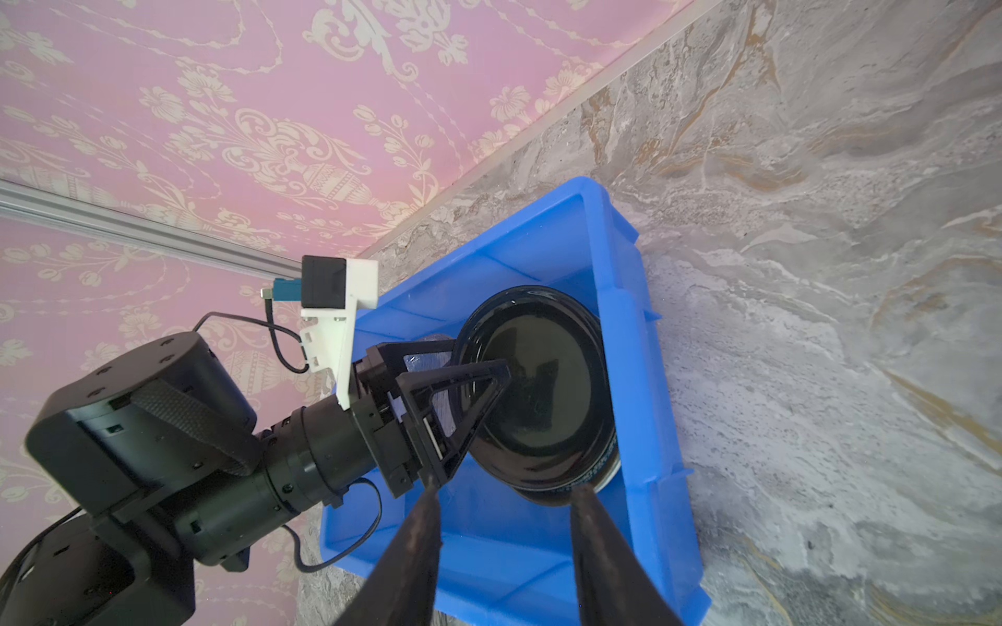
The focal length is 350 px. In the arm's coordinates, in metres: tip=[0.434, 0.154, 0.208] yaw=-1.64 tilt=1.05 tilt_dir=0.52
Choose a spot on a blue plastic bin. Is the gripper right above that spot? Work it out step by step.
Blue plastic bin: pixel (565, 246)
Where the gripper would land: (649, 482)
Gap right in the image ≈ -0.064 m
Gap up in the image ≈ 0.154 m
Image right, in the arm's axes = (cos(yaw), sin(yaw)) = (cos(-1.64), sin(-1.64)) = (-0.069, -0.998)
Image up, in the arm's axes = (-sin(yaw), cos(yaw)) = (0.998, -0.069)
Move = gap right × image right + gap up × image up = -0.064 × (-0.069, -0.998) + 0.154 × (0.998, -0.069) = (0.158, 0.053) m
New position = tip + move = (0.434, 0.154) + (0.158, 0.053) = (0.592, 0.207) m
Length of the move = √(0.158² + 0.053²) = 0.167 m
Lined up (within 0.02 m)? 0.167 ≥ 0.02, so no
